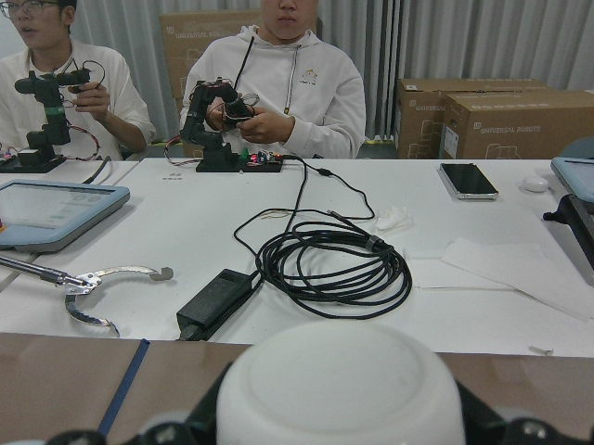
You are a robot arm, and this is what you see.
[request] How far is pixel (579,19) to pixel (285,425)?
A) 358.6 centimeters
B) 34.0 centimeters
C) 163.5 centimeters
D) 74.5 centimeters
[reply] A
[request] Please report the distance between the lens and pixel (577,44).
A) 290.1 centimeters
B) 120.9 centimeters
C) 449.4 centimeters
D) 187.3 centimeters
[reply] A
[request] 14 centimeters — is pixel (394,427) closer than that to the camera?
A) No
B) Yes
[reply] B
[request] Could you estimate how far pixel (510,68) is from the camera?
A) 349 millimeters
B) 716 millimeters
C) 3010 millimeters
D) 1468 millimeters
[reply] C
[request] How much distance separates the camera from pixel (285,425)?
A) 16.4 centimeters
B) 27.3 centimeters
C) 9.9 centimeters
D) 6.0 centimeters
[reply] C
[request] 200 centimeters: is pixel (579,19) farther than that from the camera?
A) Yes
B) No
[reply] A
